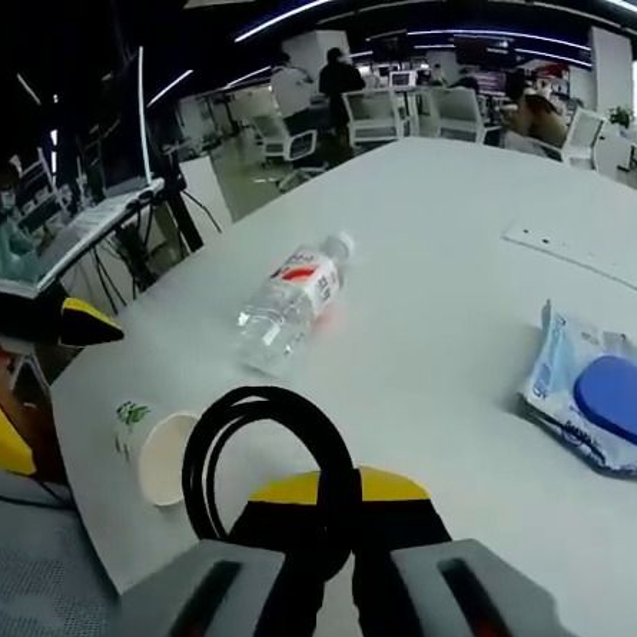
Question: The bottle is the target. Which way does the cup have to move in the image to reach it, right or left?
Answer: right

Question: If someone dragged the bottle to the cup, would that drag bring the object closer to the camera or farther from it?
Answer: closer

Question: If the fingers spread to 10 centimeters, is the bottle too wide for them?
Answer: no

Question: Ignoring horizontal offset, is the cup down or up from the bottle in the frame?
Answer: down

